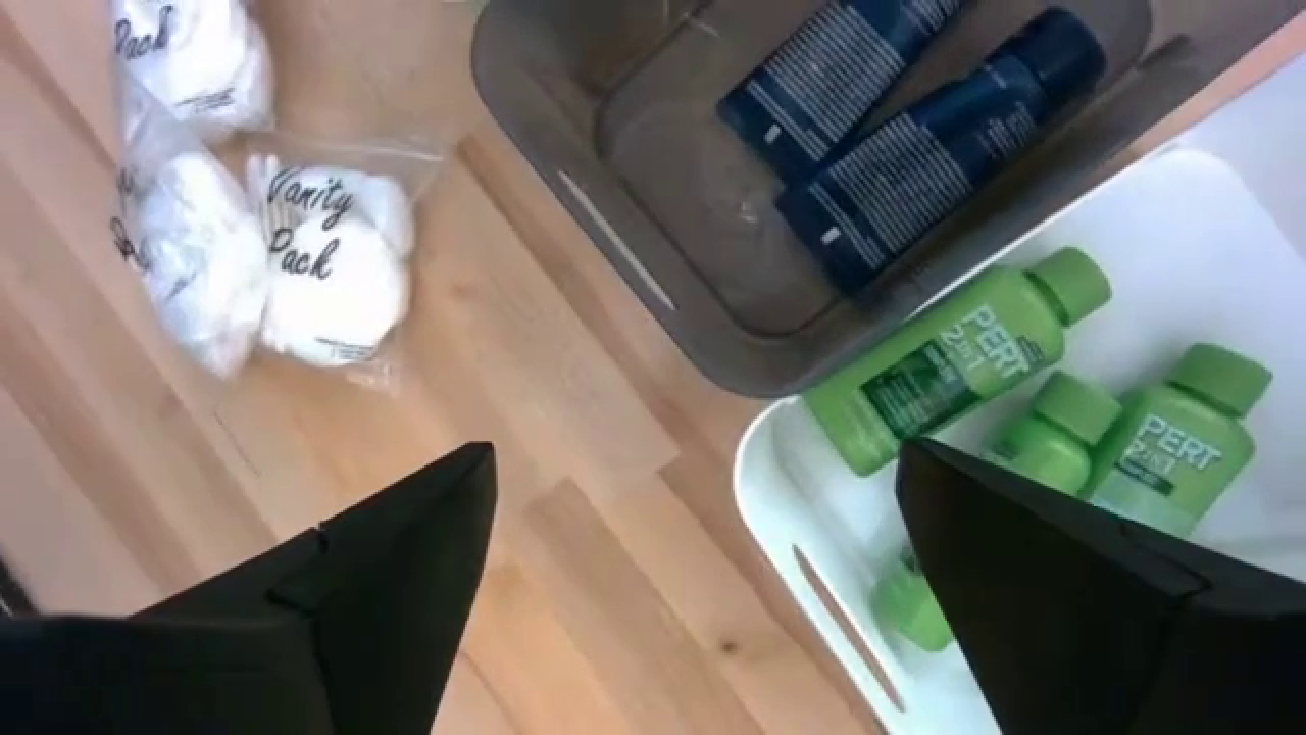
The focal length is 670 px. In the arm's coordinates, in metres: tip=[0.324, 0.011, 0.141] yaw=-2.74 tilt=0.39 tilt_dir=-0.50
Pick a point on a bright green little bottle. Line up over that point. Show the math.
Bright green little bottle: pixel (1045, 442)
Spot straight below the gripper: (755, 420)
Error right in the image ≈ 0.084 m
Error up in the image ≈ -0.011 m
Image right, in the arm's axes = (cos(yaw), sin(yaw)) = (cos(-2.74), sin(-2.74)) = (-0.920, -0.391)
Image up, in the arm's axes = (-sin(yaw), cos(yaw)) = (0.391, -0.920)
Move = error right × image right + error up × image up = 0.084 × (-0.920, -0.391) + (-0.011) × (0.391, -0.920) = (-0.082, -0.023) m
New position = tip + move = (0.324, 0.011) + (-0.082, -0.023) = (0.242, -0.012) m
Length of the move = √((-0.082)² + (-0.023)²) = 0.085 m
Lined up before moving (within 0.02 m)? 0.085 ≥ 0.02, so no
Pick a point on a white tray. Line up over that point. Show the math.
White tray: pixel (1172, 225)
Spot straight below the gripper: (755, 420)
Error right in the image ≈ 0.130 m
Error up in the image ≈ 0.059 m
Image right, in the arm's axes = (cos(yaw), sin(yaw)) = (cos(-2.74), sin(-2.74)) = (-0.920, -0.391)
Image up, in the arm's axes = (-sin(yaw), cos(yaw)) = (0.391, -0.920)
Move = error right × image right + error up × image up = 0.130 × (-0.920, -0.391) + 0.059 × (0.391, -0.920) = (-0.097, -0.105) m
New position = tip + move = (0.324, 0.011) + (-0.097, -0.105) = (0.227, -0.094) m
Length of the move = √((-0.097)² + (-0.105)²) = 0.143 m
Lined up before moving (within 0.02 m)? 0.143 ≥ 0.02, so no
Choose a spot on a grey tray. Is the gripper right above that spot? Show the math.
Grey tray: pixel (605, 72)
Spot straight below the gripper: (755, 420)
Error right in the image ≈ -0.064 m
Error up in the image ≈ 0.121 m
Image right, in the arm's axes = (cos(yaw), sin(yaw)) = (cos(-2.74), sin(-2.74)) = (-0.920, -0.391)
Image up, in the arm's axes = (-sin(yaw), cos(yaw)) = (0.391, -0.920)
Move = error right × image right + error up × image up = -0.064 × (-0.920, -0.391) + 0.121 × (0.391, -0.920) = (0.106, -0.086) m
New position = tip + move = (0.324, 0.011) + (0.106, -0.086) = (0.430, -0.075) m
Length of the move = √(0.106² + (-0.086)²) = 0.136 m
Lined up (within 0.02 m)? 0.136 ≥ 0.02, so no
